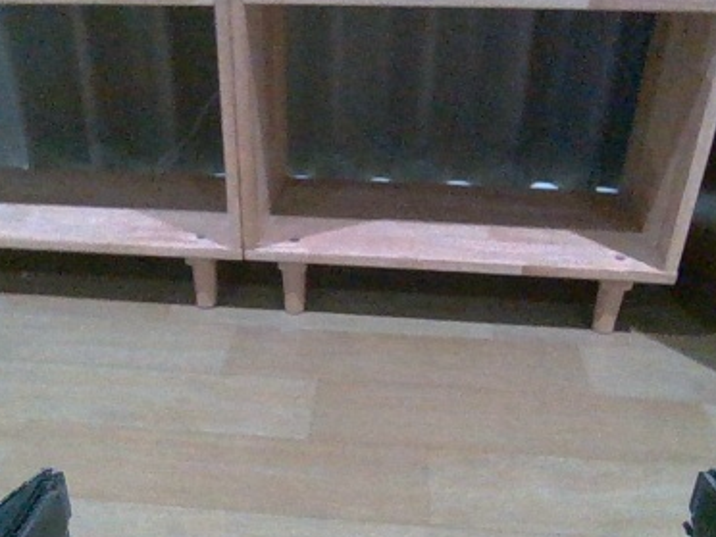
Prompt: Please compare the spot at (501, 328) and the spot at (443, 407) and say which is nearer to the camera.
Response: spot at (443, 407)

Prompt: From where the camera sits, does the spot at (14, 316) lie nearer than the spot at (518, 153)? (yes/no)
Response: yes

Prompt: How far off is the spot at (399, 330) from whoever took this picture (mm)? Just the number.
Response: 1141

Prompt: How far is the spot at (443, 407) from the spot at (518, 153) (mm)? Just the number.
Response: 551

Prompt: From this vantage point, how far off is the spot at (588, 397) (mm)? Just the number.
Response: 1016

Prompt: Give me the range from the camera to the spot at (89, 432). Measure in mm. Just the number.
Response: 932

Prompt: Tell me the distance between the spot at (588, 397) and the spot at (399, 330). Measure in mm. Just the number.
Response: 283

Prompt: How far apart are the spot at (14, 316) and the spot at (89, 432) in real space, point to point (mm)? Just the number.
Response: 325

